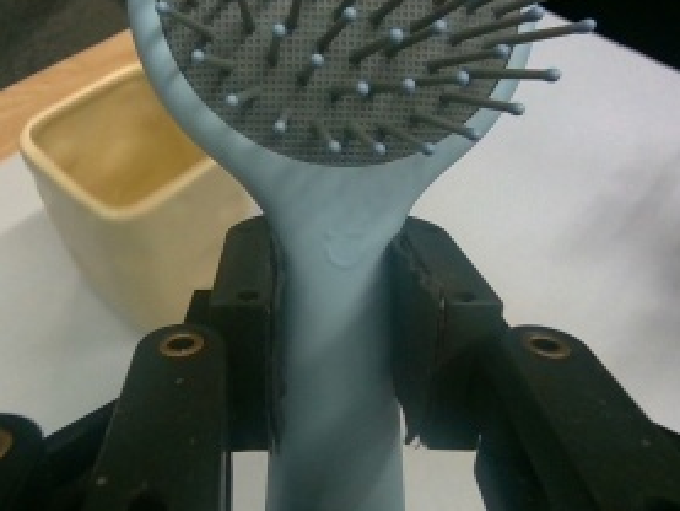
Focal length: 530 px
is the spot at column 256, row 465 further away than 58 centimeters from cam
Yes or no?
no
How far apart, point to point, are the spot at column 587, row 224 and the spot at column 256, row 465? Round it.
27 centimeters
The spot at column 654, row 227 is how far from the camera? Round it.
39 centimeters
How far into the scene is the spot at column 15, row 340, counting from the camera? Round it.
28 centimeters
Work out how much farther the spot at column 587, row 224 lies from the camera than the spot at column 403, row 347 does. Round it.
29 centimeters
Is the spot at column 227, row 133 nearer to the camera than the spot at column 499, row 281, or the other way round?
the spot at column 227, row 133
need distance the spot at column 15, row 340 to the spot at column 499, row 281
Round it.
29 centimeters
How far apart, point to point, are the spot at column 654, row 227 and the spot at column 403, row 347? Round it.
36 centimeters
